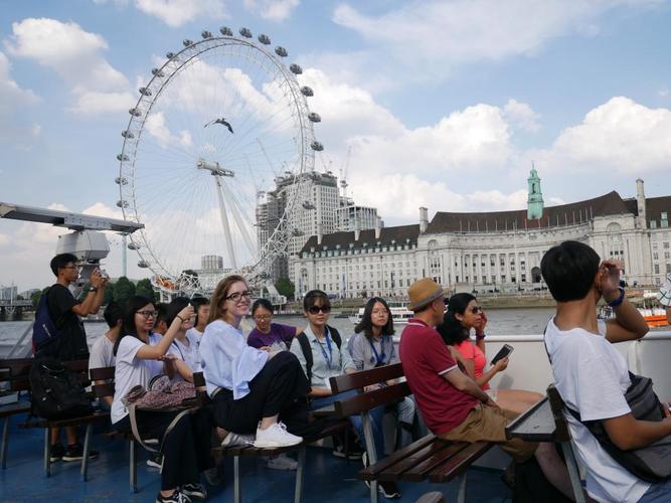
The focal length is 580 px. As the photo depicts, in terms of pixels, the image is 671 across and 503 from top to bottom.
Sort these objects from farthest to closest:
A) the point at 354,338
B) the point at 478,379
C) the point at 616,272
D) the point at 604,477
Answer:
the point at 354,338, the point at 478,379, the point at 616,272, the point at 604,477

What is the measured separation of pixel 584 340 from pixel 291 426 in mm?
2399

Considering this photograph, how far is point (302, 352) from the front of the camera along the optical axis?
5289 millimetres

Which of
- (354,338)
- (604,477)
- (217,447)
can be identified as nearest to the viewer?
(604,477)

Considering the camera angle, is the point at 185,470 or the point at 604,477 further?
the point at 185,470

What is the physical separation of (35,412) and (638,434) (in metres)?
4.79

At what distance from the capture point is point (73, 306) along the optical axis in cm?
548

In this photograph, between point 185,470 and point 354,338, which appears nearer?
point 185,470

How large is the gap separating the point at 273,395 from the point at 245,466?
1.74m

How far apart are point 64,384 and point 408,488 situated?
2.97 meters

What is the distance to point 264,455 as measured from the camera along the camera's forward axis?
144 inches

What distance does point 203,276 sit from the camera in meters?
52.6

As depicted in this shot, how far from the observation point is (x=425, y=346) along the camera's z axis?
3590 mm

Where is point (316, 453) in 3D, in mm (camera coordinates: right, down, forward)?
(-181, 1912, 5531)

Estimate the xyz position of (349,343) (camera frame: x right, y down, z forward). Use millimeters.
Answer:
(139, 906, 5742)

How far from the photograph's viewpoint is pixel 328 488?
4.43 m

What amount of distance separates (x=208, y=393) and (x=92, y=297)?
6.85 ft

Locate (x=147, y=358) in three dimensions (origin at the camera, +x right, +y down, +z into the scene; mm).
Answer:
(-1462, 833, 4535)

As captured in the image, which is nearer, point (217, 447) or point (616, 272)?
point (616, 272)

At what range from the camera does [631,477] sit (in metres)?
2.28

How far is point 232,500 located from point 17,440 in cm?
339

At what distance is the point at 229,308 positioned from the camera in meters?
4.00

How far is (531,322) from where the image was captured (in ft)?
177
